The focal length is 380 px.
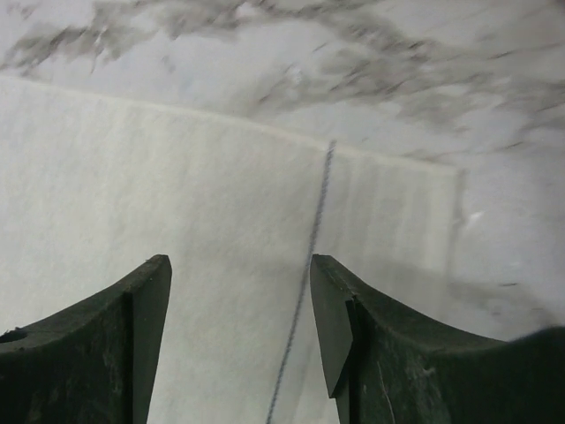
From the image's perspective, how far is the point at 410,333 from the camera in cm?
7.4

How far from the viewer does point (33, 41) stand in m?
0.276

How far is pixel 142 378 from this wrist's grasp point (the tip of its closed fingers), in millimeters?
56

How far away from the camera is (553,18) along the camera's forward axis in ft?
0.610

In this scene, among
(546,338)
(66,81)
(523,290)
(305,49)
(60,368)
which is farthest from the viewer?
(66,81)

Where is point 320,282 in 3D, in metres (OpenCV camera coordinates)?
(0.013, 0.024, 0.133)

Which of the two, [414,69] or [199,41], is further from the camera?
[199,41]

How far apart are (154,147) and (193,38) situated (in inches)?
2.89

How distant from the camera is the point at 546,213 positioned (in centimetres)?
18.6

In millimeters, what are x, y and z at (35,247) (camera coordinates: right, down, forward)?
(-184, 27, 272)

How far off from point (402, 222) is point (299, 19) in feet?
0.418

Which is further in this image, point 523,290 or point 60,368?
point 523,290

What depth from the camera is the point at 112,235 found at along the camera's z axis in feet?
0.829

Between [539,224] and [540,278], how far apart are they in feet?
0.083

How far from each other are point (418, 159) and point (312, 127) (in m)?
0.059

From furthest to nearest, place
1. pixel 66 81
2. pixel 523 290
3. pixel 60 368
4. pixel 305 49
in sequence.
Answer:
pixel 66 81, pixel 305 49, pixel 523 290, pixel 60 368

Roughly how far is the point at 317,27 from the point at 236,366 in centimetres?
20.2

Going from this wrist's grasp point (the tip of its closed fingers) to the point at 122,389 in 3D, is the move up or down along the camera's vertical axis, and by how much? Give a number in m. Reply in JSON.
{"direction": "down", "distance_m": 0.024}

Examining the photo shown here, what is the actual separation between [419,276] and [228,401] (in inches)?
5.29

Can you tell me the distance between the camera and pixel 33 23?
0.276 meters

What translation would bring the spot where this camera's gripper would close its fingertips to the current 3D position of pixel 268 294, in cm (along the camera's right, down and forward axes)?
(0.8, 2.9, 7.4)

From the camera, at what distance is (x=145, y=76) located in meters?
0.247

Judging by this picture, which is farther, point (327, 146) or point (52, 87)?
point (52, 87)

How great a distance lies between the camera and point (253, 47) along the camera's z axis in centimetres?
22.7

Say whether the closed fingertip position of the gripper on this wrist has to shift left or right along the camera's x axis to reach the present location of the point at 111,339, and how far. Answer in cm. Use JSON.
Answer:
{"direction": "left", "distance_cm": 2.3}

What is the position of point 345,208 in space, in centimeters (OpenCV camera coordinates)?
(3.4, -0.2, 21.1)

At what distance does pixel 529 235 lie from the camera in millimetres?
187
